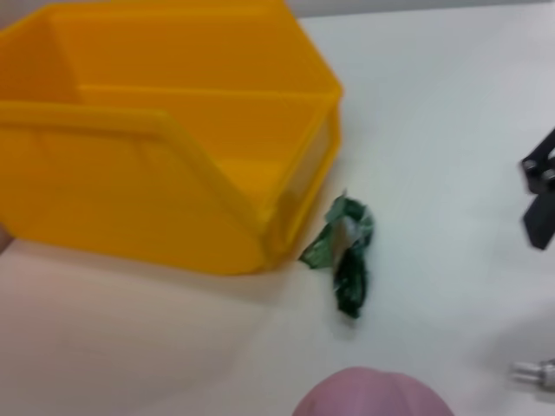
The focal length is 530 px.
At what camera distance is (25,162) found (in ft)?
0.95

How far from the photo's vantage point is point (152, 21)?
34.6cm

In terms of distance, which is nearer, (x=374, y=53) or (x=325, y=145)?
(x=325, y=145)

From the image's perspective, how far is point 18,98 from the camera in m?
0.35

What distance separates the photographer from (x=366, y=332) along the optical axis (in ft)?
0.87

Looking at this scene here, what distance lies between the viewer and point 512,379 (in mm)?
236

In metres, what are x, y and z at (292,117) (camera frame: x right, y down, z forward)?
(0.014, -0.062, 0.351)

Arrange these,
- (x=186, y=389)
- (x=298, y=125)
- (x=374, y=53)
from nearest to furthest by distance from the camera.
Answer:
(x=186, y=389)
(x=298, y=125)
(x=374, y=53)

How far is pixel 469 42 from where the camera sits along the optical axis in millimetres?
491

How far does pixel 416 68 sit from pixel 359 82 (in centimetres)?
5.2

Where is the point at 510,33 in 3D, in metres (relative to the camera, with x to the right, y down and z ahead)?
(0.220, -0.164, 0.492)

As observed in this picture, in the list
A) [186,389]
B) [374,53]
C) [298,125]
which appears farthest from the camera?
[374,53]

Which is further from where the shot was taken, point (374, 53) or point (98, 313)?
point (374, 53)

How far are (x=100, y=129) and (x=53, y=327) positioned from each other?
12.7 cm

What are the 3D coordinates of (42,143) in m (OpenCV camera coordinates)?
(-0.117, -0.034, 0.271)

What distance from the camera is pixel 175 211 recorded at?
274 millimetres

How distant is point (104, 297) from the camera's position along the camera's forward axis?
1.034 ft

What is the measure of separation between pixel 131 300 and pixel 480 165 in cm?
23.9

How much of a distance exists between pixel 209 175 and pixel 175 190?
0.091ft

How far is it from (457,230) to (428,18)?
320 mm

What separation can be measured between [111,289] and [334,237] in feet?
0.45

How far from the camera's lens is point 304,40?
319 mm

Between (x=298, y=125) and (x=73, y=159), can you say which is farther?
(x=298, y=125)
